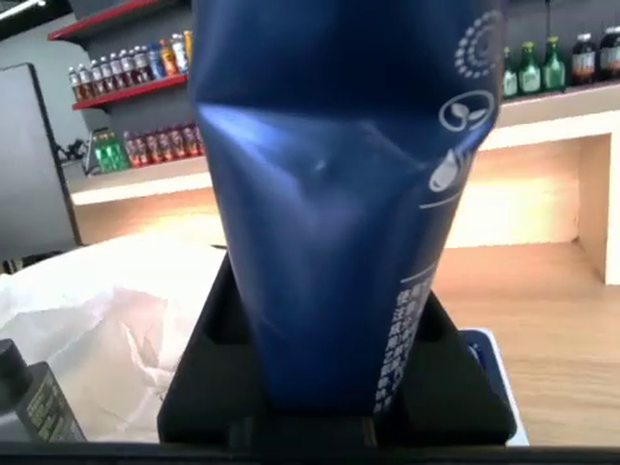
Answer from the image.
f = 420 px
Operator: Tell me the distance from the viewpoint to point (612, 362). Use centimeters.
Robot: 35.7 cm
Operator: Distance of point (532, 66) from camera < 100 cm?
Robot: no
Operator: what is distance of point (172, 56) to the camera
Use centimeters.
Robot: 197.3 cm
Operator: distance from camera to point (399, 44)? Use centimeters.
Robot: 4.5 cm
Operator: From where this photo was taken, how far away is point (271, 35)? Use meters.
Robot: 0.045 m
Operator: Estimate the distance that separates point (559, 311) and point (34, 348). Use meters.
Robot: 0.493 m
